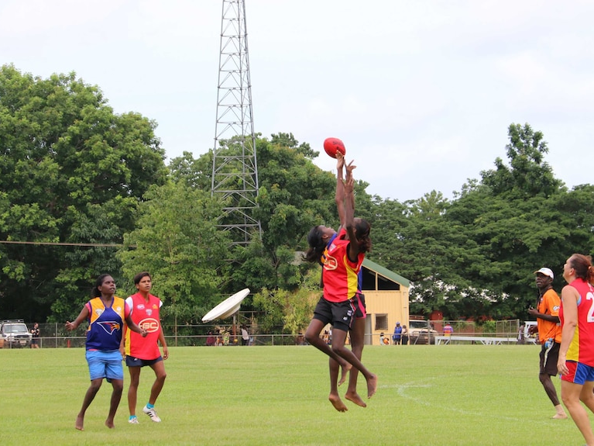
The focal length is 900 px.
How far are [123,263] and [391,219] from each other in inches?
865

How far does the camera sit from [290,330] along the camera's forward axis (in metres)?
56.3

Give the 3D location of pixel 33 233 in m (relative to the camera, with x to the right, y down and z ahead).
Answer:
(-17.49, 0.72, 59.57)

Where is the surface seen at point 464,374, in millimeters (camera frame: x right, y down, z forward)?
(4490, 4053, 24030)

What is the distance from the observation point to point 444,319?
6846cm

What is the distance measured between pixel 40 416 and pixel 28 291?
50.1 meters

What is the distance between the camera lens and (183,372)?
25403mm

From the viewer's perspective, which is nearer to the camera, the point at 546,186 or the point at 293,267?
the point at 293,267

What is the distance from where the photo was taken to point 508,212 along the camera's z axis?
6981cm

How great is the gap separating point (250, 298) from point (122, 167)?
492 inches

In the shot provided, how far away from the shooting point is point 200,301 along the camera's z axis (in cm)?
5599

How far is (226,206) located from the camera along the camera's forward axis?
64.4 meters

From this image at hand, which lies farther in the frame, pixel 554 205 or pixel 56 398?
pixel 554 205

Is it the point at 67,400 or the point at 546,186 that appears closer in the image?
the point at 67,400

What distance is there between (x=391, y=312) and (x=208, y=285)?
1368 cm

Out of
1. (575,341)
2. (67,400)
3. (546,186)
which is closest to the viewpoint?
(575,341)

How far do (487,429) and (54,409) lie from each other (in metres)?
7.68

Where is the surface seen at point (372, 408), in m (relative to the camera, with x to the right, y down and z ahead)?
(1.31, 3.19, 15.42)

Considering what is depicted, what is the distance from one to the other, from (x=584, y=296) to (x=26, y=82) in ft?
191

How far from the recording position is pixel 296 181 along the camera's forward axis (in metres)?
65.1

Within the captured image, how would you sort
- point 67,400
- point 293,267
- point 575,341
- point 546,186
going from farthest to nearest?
point 546,186, point 293,267, point 67,400, point 575,341

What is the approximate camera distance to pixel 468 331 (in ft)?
195

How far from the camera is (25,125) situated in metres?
59.5
